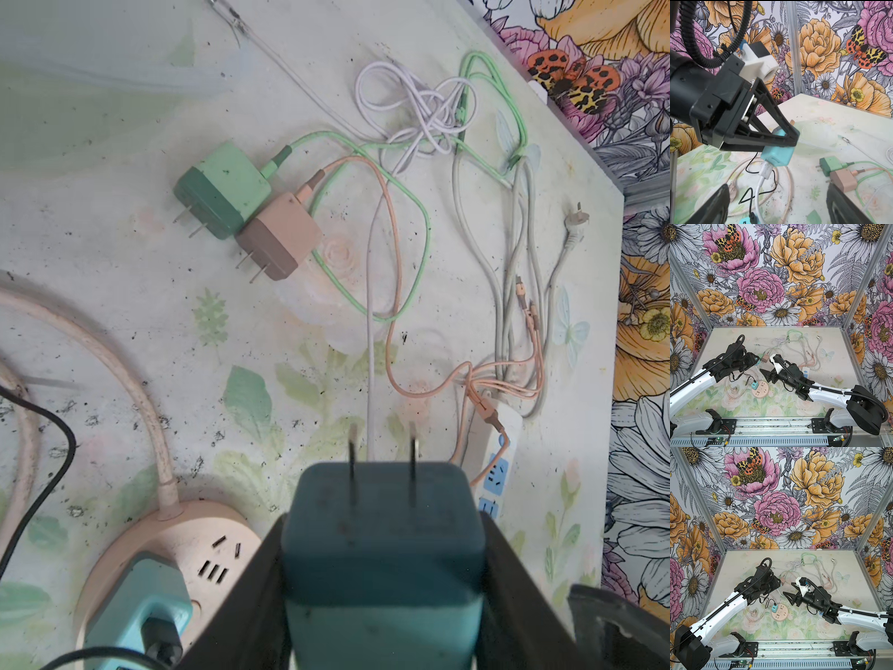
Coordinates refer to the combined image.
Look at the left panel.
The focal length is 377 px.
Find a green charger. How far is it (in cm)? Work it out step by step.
Location: (221, 189)
Edges: (195, 217), (252, 163)
Span in the image = sqrt((252 - 195)^2 + (217 - 163)^2) = 79 px
True span: about 4.9 cm
Depth = focal length * true span / span in the image = 377 * 4.9 / 79 = 23.4 cm
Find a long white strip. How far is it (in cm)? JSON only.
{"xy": [497, 464], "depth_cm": 39.6}
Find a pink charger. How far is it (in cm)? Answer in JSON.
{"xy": [276, 235], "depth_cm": 25.6}
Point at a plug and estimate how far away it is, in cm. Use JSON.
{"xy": [382, 509], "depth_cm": 7.8}
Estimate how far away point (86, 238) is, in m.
0.215
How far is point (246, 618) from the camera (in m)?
0.064
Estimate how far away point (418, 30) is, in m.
0.386
